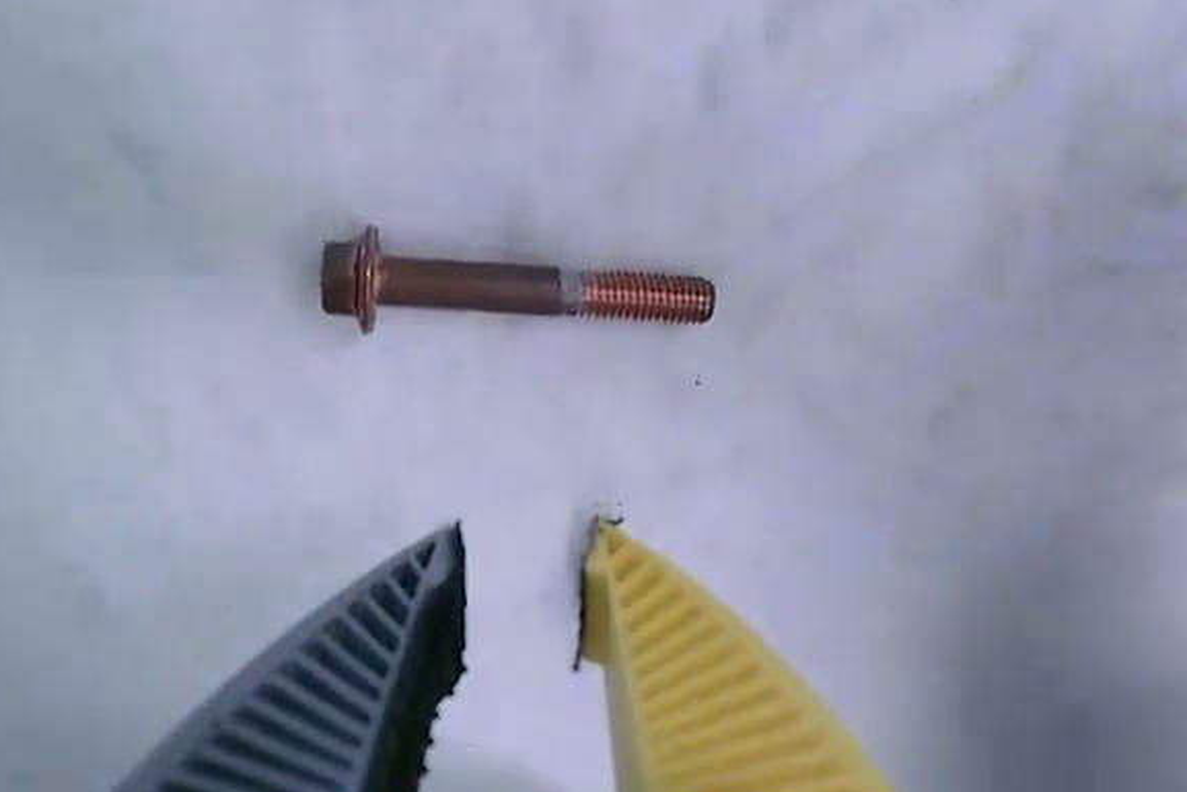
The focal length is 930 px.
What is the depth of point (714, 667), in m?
0.102
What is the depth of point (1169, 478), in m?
0.198
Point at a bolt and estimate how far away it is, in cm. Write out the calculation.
Location: (515, 289)
Edges: (319, 280), (667, 272)
Apparent span = sqrt((667 - 319)^2 + (280 - 272)^2) = 348 px
Actual span ≈ 6.4 cm
Distance = focal length * actual span / apparent span = 930 * 6.4 / 348 = 17.1 cm
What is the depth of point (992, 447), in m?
0.194
